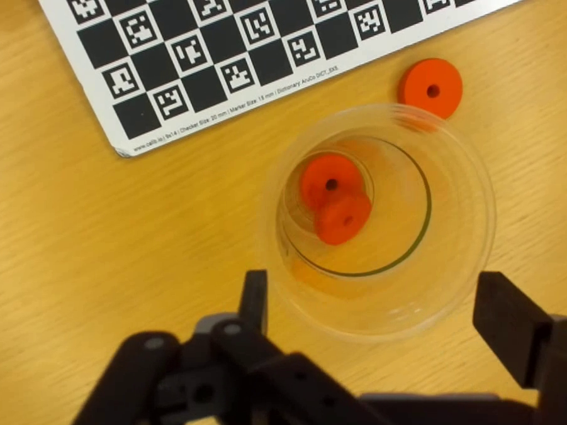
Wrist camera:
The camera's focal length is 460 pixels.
How wide does the round orange block at (430, 92) measure? Tell me briefly.
37mm wide.
